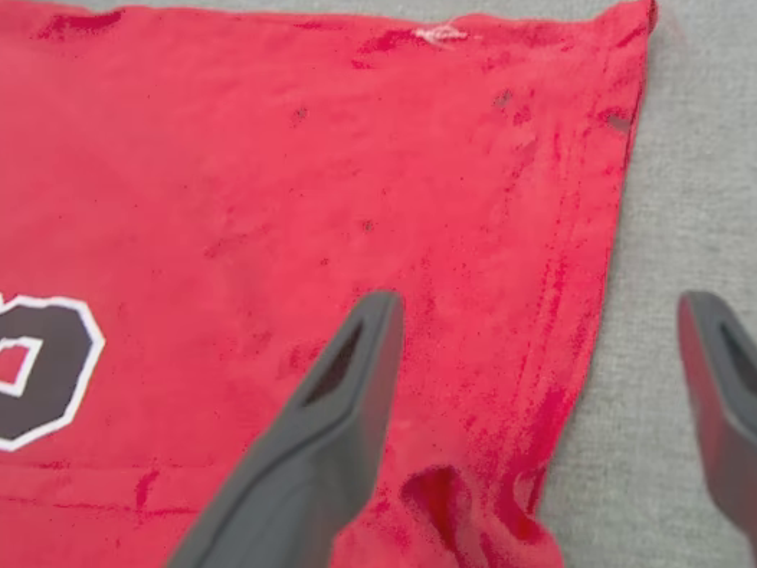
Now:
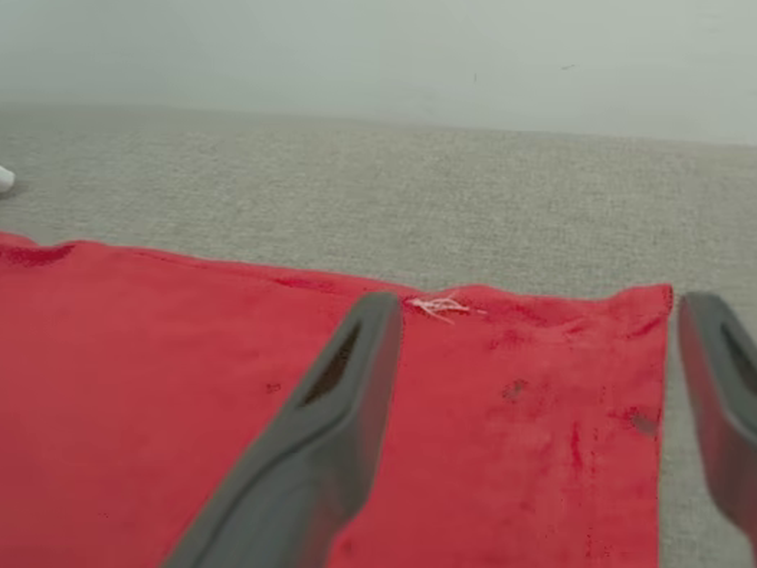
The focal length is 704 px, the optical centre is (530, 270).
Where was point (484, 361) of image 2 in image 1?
[480, 79]
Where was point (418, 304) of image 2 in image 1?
[421, 35]
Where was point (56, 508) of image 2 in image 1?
[141, 210]
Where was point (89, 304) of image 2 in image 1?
[145, 59]
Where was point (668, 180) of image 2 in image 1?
out of view
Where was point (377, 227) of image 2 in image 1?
out of view
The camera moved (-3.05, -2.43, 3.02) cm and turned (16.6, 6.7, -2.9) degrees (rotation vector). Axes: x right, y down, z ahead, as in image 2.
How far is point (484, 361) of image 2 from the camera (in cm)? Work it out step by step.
Match in image 1: (480, 79)
Lens distortion: small
Without the rotation = (480, 79) rotated by (-16.6, -6.7, 2.9) degrees = (403, 282)
Disparity in x = 403 - 484 = -81 px
Pixels from centre = 403 - 530 = -127 px
Depth = (focal length * move right - pixels from centre * move ahead) / disparity = (704 * (-3.05) - (-127) * 3.02) / (-81) = (-2147.2 - (-383.54)) / (-81) = -1763.66 / (-81) = 21.8 cm
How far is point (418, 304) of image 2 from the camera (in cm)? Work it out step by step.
Match in image 1: (421, 35)
Lens distortion: small
Without the rotation = (421, 35) rotated by (-16.6, -6.7, 2.9) degrees = (349, 237)
Disparity in x = 349 - 418 = -69 px
Pixels from centre = 349 - 530 = -181 px
Depth = (focal length * move right - pixels from centre * move ahead) / disparity = (704 * (-3.05) - (-181) * 3.02) / (-69) = (-2147.2 - (-546.62)) / (-69) = -1600.58 / (-69) = 23.2 cm
